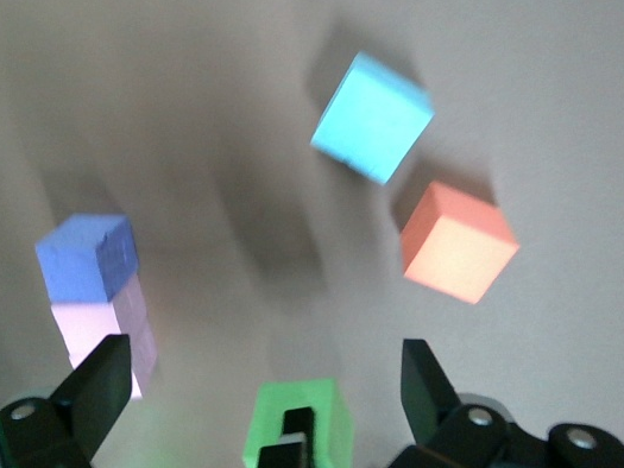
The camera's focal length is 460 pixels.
Q: Quick one: gripper-relative move to the blue block near (378, 112), all three components? Answer in a sentence.
A: The gripper-frame move from the fingertips to the blue block near (378, 112) is 6.5 centimetres to the right, 10.0 centimetres up and 15.0 centimetres forward.
Q: Tell me if the orange-red block near (460, 242) is further right than the fingers. (yes/no)
A: yes
Q: For alignment with the green block near (320, 393), what lateral step should the arm take? Answer in a sentence.
A: The side offset from the fingertips to the green block near (320, 393) works out to 2.5 centimetres to the right.
Q: Does the robot need to move its hand up or down, as its camera sees things, to point at the green block near (320, 393)? Answer in a sentence.
A: Going by the hand-eye camera, the hand must shift toward the green block near (320, 393) down.
Q: From the fingertips, how far forward (along the gripper axis) is the green block near (320, 393)? Answer in a sentence.
A: Along where the gripper points, the separation between its tips and the green block near (320, 393) is 11.1 centimetres.
